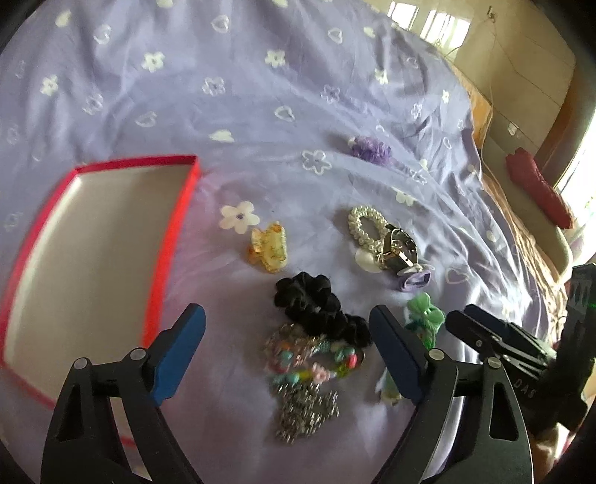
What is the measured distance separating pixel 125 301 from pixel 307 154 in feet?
0.947

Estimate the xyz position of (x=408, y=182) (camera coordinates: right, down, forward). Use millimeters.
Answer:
(212, -109, 353)

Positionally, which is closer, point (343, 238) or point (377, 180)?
point (343, 238)

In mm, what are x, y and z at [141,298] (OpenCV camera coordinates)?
(-124, 45, 163)

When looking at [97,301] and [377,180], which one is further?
[377,180]

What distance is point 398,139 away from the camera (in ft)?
1.570

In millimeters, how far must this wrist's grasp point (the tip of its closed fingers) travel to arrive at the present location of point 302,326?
49

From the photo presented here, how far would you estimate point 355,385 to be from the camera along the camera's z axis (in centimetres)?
15.5

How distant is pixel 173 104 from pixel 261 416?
44.7 cm

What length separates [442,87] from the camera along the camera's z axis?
0.424m

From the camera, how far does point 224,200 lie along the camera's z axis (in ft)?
0.807

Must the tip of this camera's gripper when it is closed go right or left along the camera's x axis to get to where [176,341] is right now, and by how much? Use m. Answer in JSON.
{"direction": "left", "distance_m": 0.044}

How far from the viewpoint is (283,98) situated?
0.389 m

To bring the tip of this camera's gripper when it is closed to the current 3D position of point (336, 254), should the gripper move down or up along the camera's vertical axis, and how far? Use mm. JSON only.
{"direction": "up", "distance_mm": 25}

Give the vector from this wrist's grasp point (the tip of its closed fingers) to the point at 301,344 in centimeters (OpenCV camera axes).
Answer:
(1.1, 4.1, 3.3)

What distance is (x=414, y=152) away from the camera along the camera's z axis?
0.486 metres

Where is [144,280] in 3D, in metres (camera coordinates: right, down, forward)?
(-0.126, 0.031, 0.173)

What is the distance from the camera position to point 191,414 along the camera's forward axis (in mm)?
120

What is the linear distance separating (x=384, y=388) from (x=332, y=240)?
0.523 ft

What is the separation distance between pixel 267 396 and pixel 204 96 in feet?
1.478

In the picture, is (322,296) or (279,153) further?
(279,153)

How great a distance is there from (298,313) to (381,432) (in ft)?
0.412

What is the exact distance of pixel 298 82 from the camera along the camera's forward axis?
1.288 feet

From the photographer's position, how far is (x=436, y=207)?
34.6cm

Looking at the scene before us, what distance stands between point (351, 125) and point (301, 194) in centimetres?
26.7

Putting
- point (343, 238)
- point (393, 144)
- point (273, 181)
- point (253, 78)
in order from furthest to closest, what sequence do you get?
point (393, 144), point (253, 78), point (273, 181), point (343, 238)

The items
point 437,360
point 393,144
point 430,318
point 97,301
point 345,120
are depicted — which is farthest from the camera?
point 393,144
